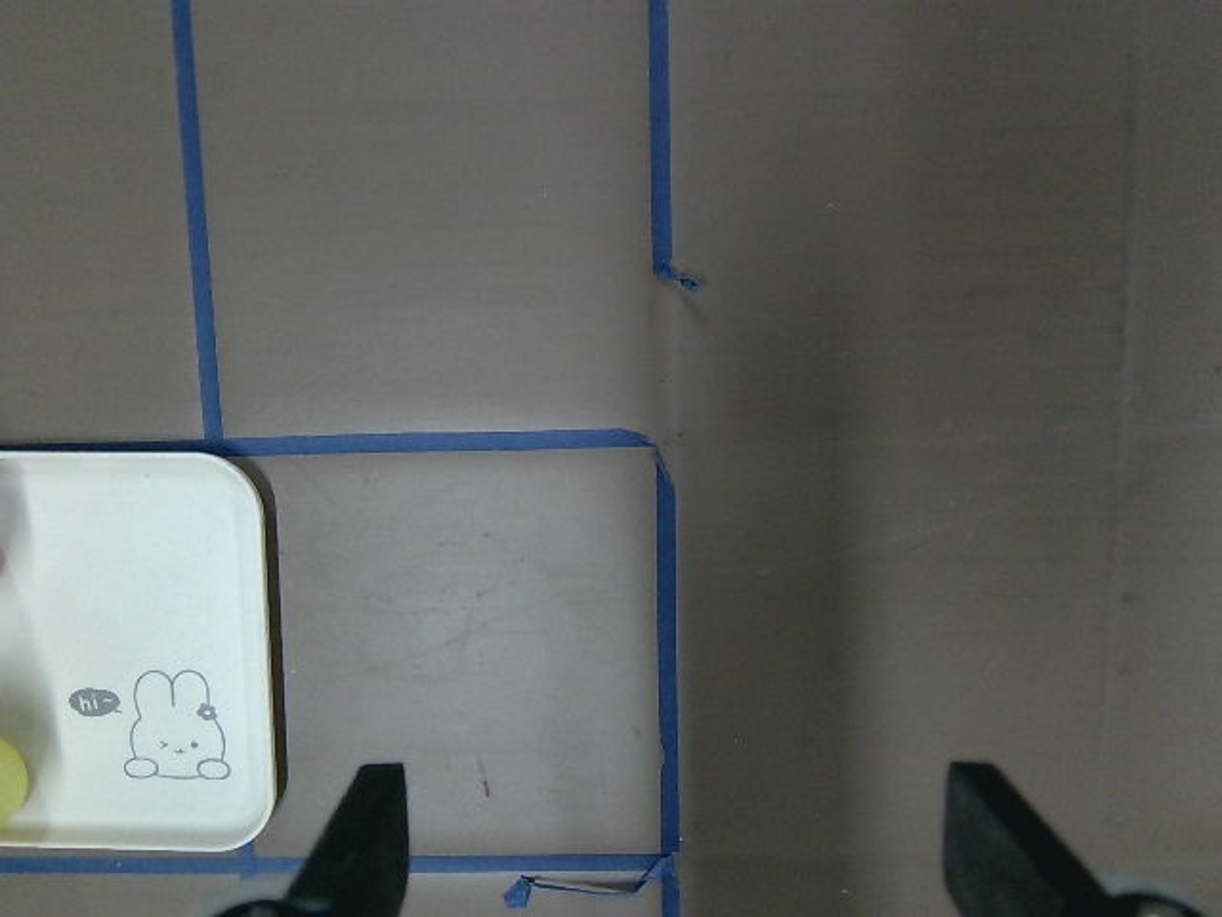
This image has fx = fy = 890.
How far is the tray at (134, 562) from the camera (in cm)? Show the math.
True size ~ 22.4 cm
Edge pixels: (138, 453), (138, 847)
Apparent size = 847 - 453 = 394 px
Distance = focal length * true size / apparent size = 890 * 22.4 / 394 = 50.6 cm
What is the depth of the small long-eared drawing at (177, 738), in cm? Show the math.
True size ~ 6.0 cm
Edge pixels: (177, 675), (177, 778)
Apparent size = 778 - 675 = 103 px
Distance = focal length * true size / apparent size = 890 * 6.0 / 103 = 51.8 cm
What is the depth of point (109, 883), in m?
0.50
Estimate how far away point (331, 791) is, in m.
0.49
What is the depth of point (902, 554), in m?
0.47
